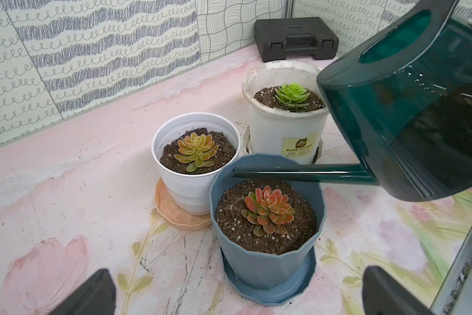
- Gripper tips nearest to the small white pot seen at [187, 188] or the green succulent seen at [291, 94]?
- The small white pot.
- Side of the blue pot seen at [265, 270] with respect to the end effector: left or right?
- Right.
- gripper pushed 30 centimetres where it points... still short of the blue pot seen at [265, 270]? Return a boolean.
- False
